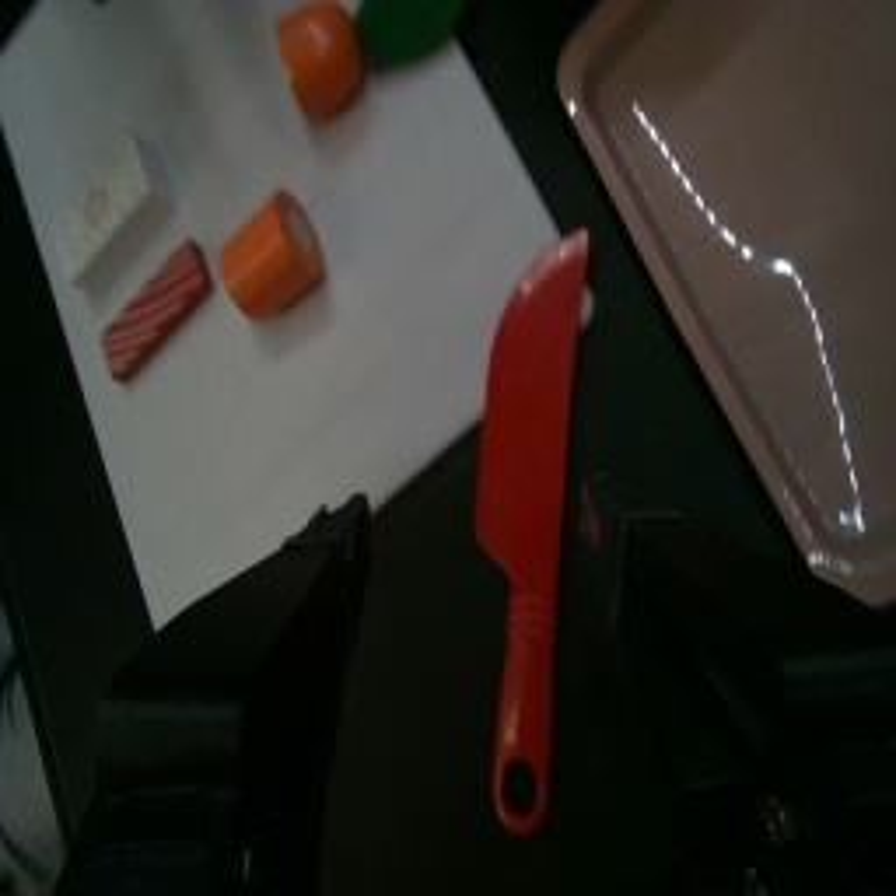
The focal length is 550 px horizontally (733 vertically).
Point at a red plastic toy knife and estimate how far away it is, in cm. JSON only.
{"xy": [530, 491], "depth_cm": 24.7}
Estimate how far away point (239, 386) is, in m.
0.309
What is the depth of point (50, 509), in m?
0.349
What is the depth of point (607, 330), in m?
0.246
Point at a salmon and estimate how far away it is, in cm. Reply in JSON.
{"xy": [155, 309], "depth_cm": 32.0}
